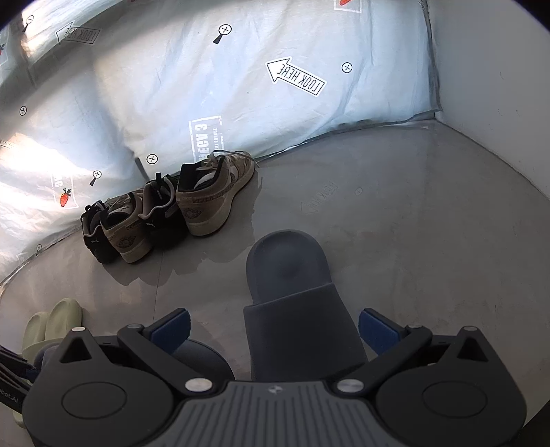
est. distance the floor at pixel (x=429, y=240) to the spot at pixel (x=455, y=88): 21.3 inches
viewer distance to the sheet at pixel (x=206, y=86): 19.7 inches
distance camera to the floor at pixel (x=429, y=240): 12.9 inches
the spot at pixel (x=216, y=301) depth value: 13.5 inches
